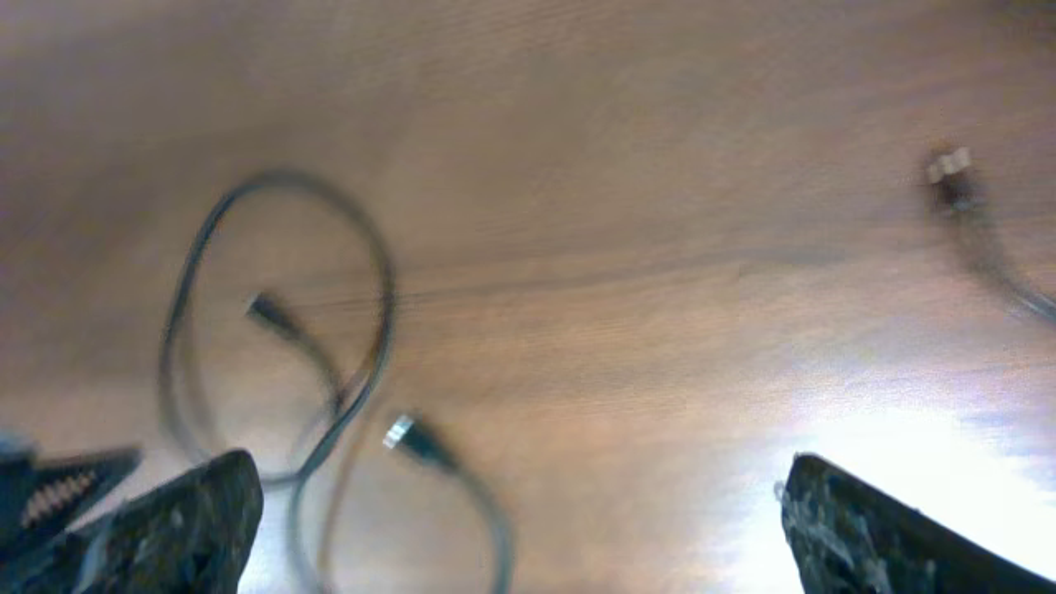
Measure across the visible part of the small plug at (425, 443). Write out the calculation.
Physical size: about 4.8 cm
Edges: (390, 427), (452, 455)
Size in pixels = sqrt((452 - 390)^2 + (455 - 427)^2) = 68 px
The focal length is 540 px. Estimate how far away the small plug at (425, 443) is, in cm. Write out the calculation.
Depth = focal length * physical size / size in pixels = 540 * 4.8 / 68 = 38.1 cm
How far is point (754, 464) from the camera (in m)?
0.330
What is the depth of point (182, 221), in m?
0.408
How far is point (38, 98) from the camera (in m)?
0.434
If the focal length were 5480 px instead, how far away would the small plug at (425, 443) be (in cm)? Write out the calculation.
Depth = focal length * physical size / size in pixels = 5480 * 4.8 / 68 = 386.8 cm
